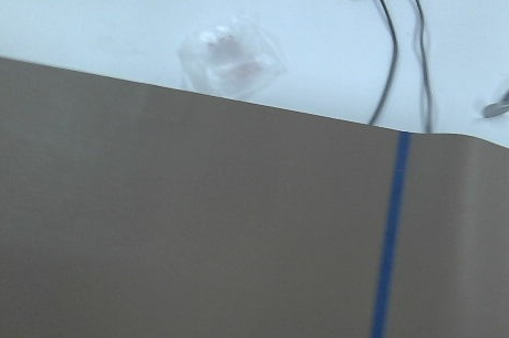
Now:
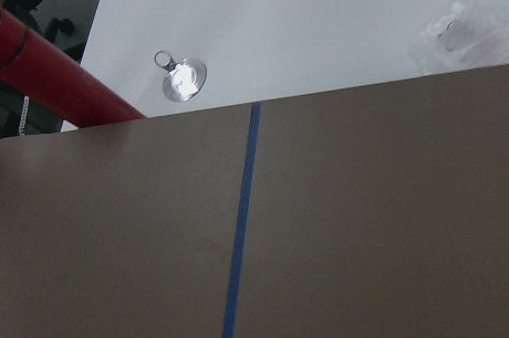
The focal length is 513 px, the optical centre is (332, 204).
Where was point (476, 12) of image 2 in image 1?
[251, 34]
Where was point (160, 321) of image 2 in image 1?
out of view
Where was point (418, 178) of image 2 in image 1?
[98, 182]
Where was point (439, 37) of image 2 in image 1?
[210, 46]
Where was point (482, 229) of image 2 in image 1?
[133, 247]
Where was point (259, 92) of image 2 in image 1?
[20, 39]
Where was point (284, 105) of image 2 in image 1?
[2, 67]
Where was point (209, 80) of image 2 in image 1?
out of view
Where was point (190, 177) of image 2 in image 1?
out of view
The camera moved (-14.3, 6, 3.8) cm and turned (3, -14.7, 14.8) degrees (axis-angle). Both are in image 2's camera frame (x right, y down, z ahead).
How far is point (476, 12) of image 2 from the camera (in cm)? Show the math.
Match in image 1: (251, 34)
Lens distortion: small
Corrected for the turn = (251, 34) rotated by (-3, 14.7, -14.8) degrees = (346, 74)
Disparity in x = 346 − 476 = -130 px
Pixels from centre = 346 − 332 = 14 px
Depth = (focal length × move right − pixels from centre × move ahead) / disparity = (513 × (-14.3) − 14 × 3.8) / (-130) = (-7335.9 − 53.2) / (-130) = -7389.1 / (-130) = 56.8 cm
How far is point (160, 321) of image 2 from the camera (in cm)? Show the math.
Match in image 1: out of view, so can't triangulate
Estimated depth ≈ 44.4 cm
